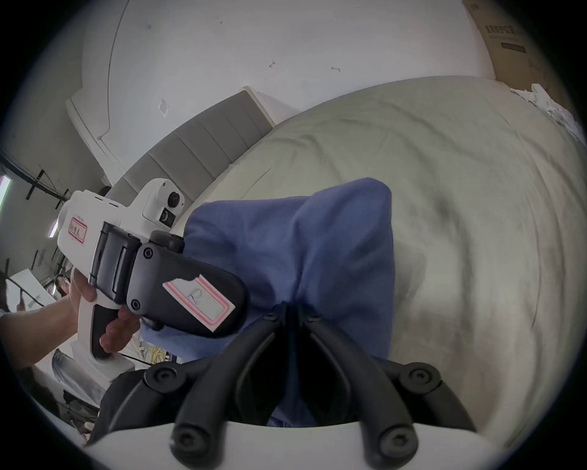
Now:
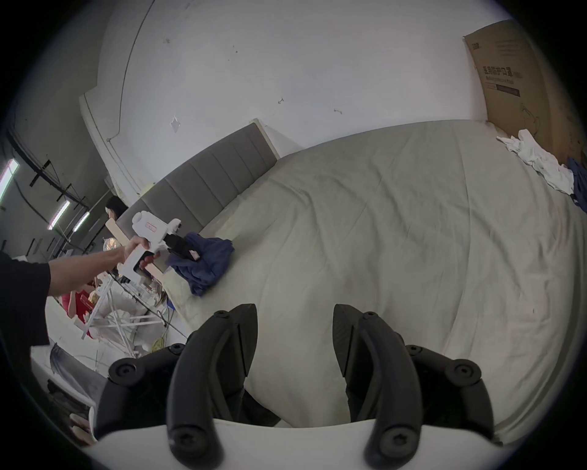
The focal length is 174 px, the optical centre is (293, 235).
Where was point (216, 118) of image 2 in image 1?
[205, 93]
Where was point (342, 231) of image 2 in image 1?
[366, 156]
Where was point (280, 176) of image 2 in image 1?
[276, 134]
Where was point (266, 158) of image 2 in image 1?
[261, 126]
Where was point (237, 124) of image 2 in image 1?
[227, 95]
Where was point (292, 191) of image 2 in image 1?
[290, 141]
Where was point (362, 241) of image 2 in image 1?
[400, 161]
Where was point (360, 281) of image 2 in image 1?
[418, 210]
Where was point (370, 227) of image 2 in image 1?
[405, 146]
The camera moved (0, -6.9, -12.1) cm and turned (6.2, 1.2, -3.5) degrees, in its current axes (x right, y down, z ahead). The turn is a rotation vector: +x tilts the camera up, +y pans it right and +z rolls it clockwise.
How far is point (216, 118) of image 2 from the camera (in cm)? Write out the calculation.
Match in image 1: (205, 93)
Lens distortion: too large to triangulate
Estimated depth ~ 126.6 cm
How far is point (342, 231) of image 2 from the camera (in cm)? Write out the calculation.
Match in image 1: (366, 156)
Lens distortion: too large to triangulate
Estimated depth ~ 33.6 cm
